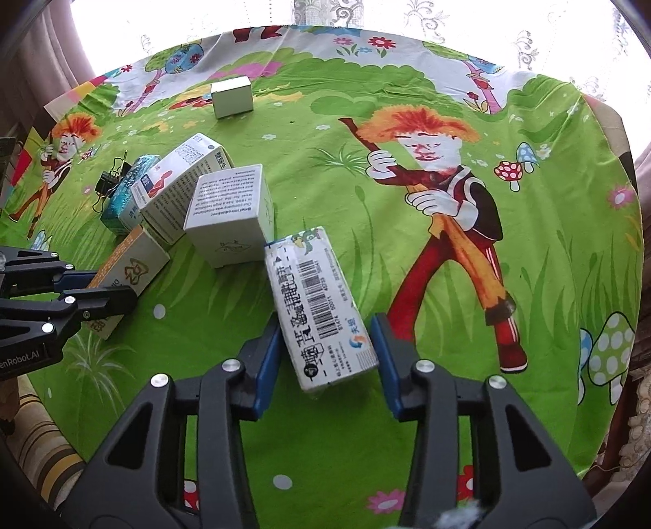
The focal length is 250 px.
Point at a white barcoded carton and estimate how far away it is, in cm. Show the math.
Pixel: (324, 331)
Endpoints: (279, 321), (351, 295)
Apparent size = √((351 - 279)² + (321 - 295)²) = 77 px
Actual size ≈ 3.3 cm
Depth = focal length · actual size / apparent size = 250 · 3.3 / 77 = 10.7 cm
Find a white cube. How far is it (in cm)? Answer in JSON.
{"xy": [231, 94], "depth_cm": 21.3}
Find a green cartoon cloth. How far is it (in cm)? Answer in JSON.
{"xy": [475, 204], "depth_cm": 16.8}
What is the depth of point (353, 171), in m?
0.18
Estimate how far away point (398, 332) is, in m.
0.12
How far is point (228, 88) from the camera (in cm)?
20.7
